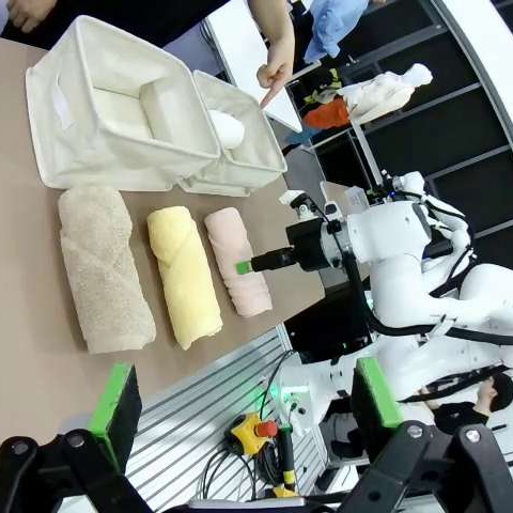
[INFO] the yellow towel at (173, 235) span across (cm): 7.4
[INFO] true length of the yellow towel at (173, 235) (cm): 20.2
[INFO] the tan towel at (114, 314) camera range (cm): 42.2
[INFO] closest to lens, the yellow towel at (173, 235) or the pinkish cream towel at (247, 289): yellow towel
